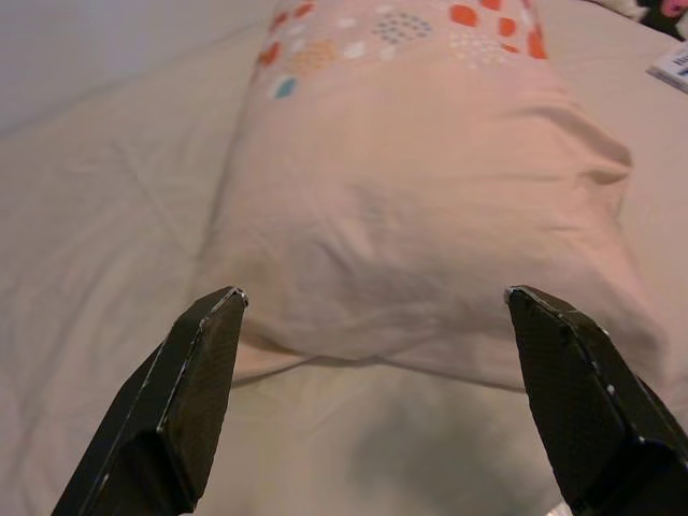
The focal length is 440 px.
Do you think the point at (409, 330) or the point at (590, 287) is closer to the camera?
the point at (590, 287)

If I'm looking through this camera, how far away is the point at (125, 418)?
6.8 cm

Give me the range from the camera to the point at (325, 155).
38.5 cm

Tell me the distance from the viewpoint to the point at (485, 101).
38.5 cm

the depth at the point at (430, 300)?
35.9 cm

Estimate how far from the lens the point at (486, 127) is.
37.1 cm

How far is the point at (430, 300) to the point at (409, 330)?
4.1 cm

